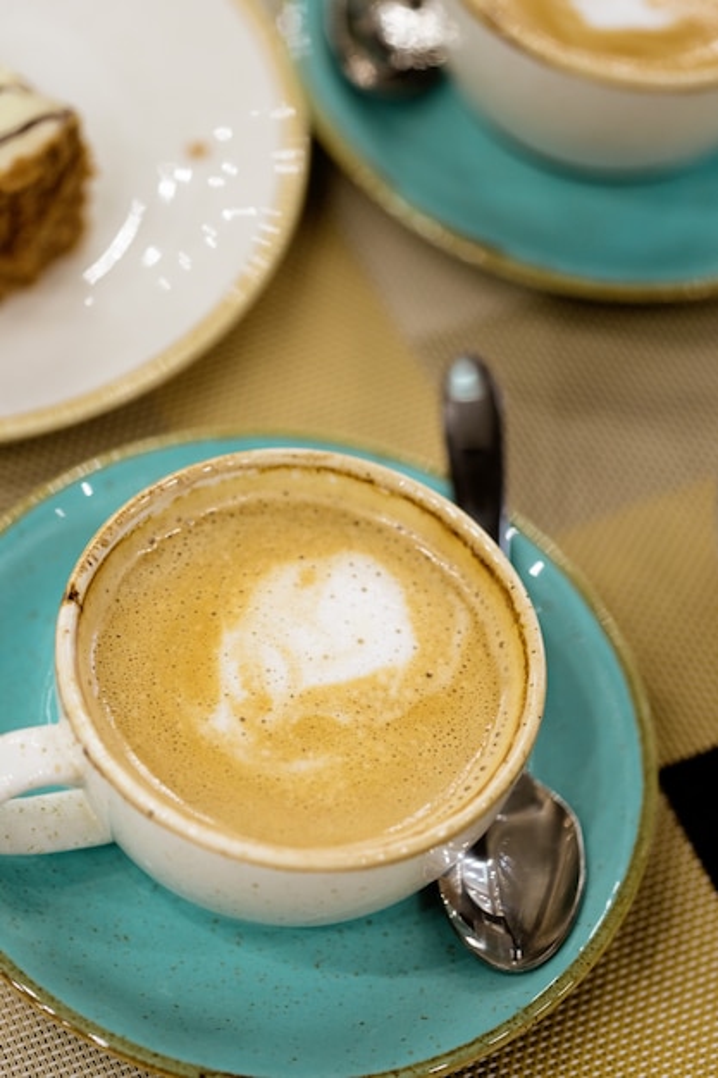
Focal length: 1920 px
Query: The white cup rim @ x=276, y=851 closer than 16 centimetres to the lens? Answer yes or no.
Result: No.
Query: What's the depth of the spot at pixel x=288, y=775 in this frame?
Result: Roughly 37.9 centimetres.
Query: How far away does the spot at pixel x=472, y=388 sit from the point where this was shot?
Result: Roughly 46.1 centimetres.
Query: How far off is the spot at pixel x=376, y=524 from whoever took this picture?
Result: Roughly 41.0 centimetres.
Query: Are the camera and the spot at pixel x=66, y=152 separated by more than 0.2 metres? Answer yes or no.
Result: Yes.
